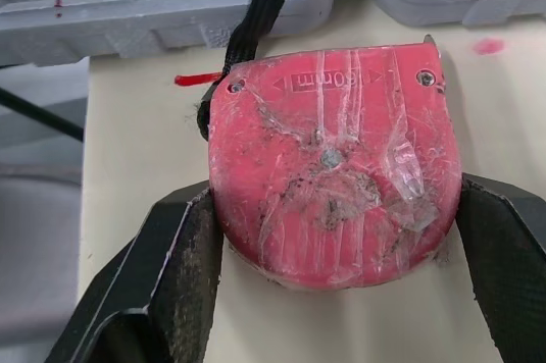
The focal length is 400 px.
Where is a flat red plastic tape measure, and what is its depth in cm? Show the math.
Position in the image: (330, 174)
Edge pixels: (209, 180), (458, 158)
Apparent span = √((458 - 209)² + (180 - 158)²) = 250 px
True span ≈ 5.7 cm
Depth = focal length · true span / apparent span = 400 · 5.7 / 250 = 9.1 cm
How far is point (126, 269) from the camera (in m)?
0.062
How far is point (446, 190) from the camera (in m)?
0.086
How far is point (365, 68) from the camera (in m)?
0.097
